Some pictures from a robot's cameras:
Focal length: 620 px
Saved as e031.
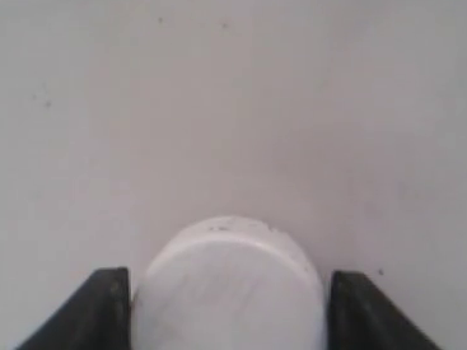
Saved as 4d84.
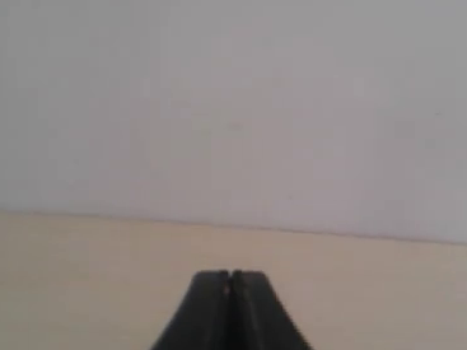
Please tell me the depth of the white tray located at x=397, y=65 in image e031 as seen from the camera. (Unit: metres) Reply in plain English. The depth of the white tray located at x=397, y=65 in image e031 is 0.127 metres.
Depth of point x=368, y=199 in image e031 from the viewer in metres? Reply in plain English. The depth of point x=368, y=199 in image e031 is 0.129 metres.
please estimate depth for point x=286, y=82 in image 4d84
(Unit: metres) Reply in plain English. Point x=286, y=82 in image 4d84 appears at a camera distance of 0.640 metres.
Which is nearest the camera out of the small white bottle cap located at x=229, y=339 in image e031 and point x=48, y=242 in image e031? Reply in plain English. Of point x=48, y=242 in image e031 and the small white bottle cap located at x=229, y=339 in image e031, the one nearer the lens is the small white bottle cap located at x=229, y=339 in image e031.
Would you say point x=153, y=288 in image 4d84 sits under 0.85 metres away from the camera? yes
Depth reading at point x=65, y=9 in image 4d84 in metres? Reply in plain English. Along the camera's viewing axis, point x=65, y=9 in image 4d84 is 0.579 metres out.
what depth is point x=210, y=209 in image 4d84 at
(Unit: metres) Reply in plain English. Point x=210, y=209 in image 4d84 has a depth from the camera of 0.695 metres.
